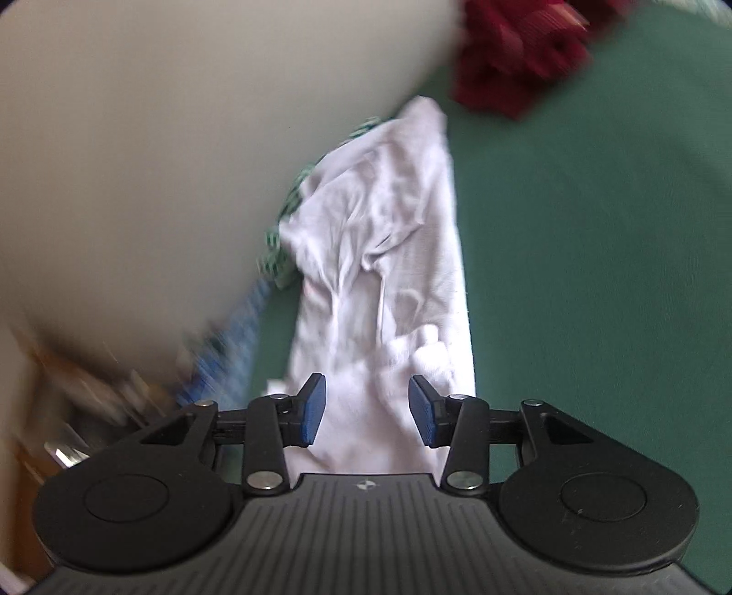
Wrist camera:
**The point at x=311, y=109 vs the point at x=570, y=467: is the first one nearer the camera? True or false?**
false

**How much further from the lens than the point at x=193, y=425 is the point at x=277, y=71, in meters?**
Roughly 0.412 m farther from the camera.

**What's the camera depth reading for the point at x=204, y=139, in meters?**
It's 0.583 m away.

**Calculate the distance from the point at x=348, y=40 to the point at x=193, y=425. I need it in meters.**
Looks like 0.596 m.

